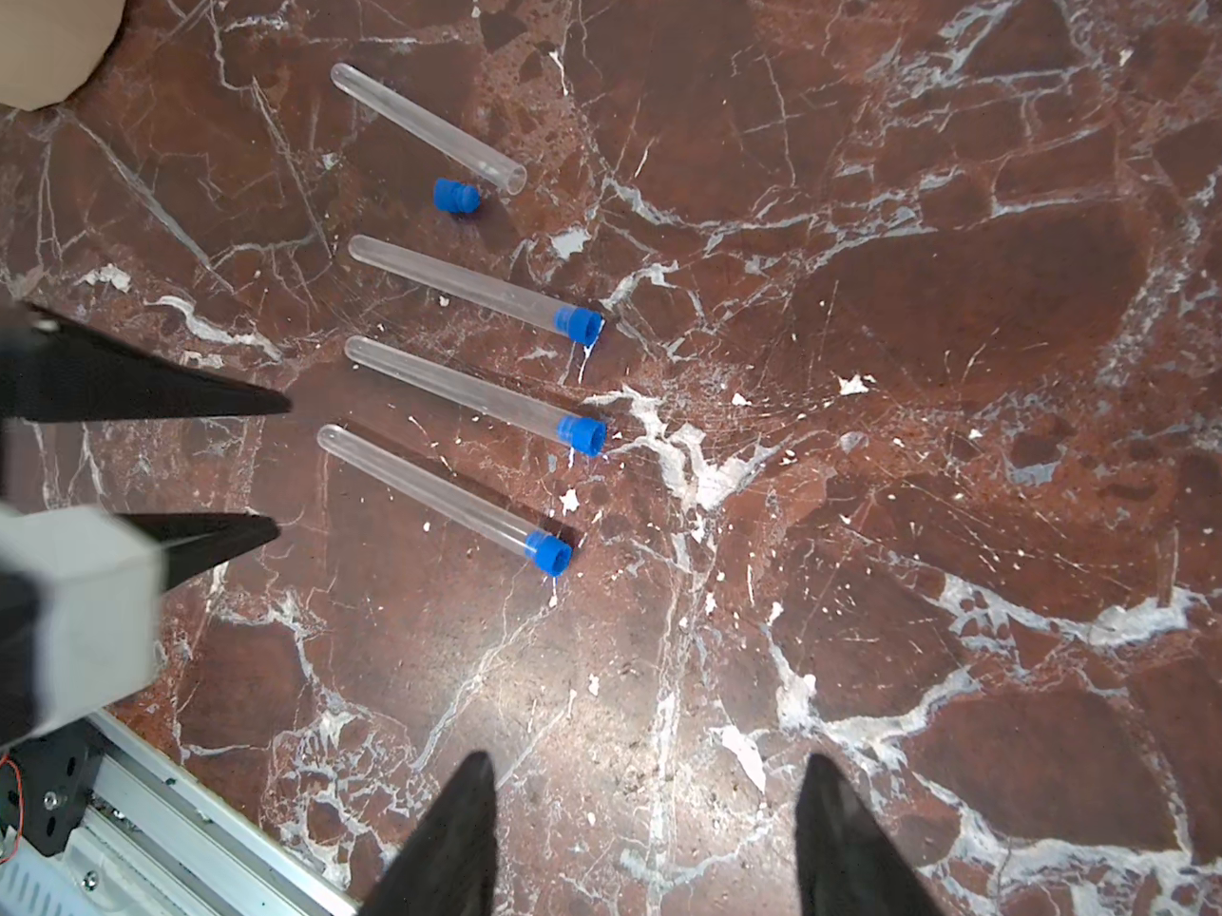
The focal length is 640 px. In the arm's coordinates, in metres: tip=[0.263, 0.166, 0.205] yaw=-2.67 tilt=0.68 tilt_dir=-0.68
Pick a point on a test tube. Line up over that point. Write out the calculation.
Test tube: pixel (494, 523)
Going straight down, the gripper lands at: (786, 609)
Offset right in the image ≈ -0.146 m
Offset up in the image ≈ 0.033 m
Image right, in the arm's axes = (cos(yaw), sin(yaw)) = (cos(-2.67), sin(-2.67)) = (-0.891, -0.454)
Image up, in the arm's axes = (-sin(yaw), cos(yaw)) = (0.454, -0.891)
Move = offset right × image right + offset up × image up = -0.146 × (-0.891, -0.454) + 0.033 × (0.454, -0.891) = (0.145, 0.037) m
New position = tip + move = (0.263, 0.166) + (0.145, 0.037) = (0.408, 0.203) m
Distance to move = √(0.145² + 0.037²) = 0.150 m
Lined up before the move (within 0.02 m)? 0.150 ≥ 0.02, so no
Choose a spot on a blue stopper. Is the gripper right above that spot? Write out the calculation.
Blue stopper: pixel (544, 546)
Going straight down, the gripper lands at: (786, 609)
Offset right in the image ≈ -0.112 m
Offset up in the image ≈ 0.023 m
Image right, in the arm's axes = (cos(yaw), sin(yaw)) = (cos(-2.67), sin(-2.67)) = (-0.891, -0.454)
Image up, in the arm's axes = (-sin(yaw), cos(yaw)) = (0.454, -0.891)
Move = offset right × image right + offset up × image up = -0.112 × (-0.891, -0.454) + 0.023 × (0.454, -0.891) = (0.110, 0.030) m
New position = tip + move = (0.263, 0.166) + (0.110, 0.030) = (0.373, 0.196) m
Distance to move = √(0.110² + 0.030²) = 0.114 m
Lined up (within 0.02 m)? 0.114 ≥ 0.02, so no
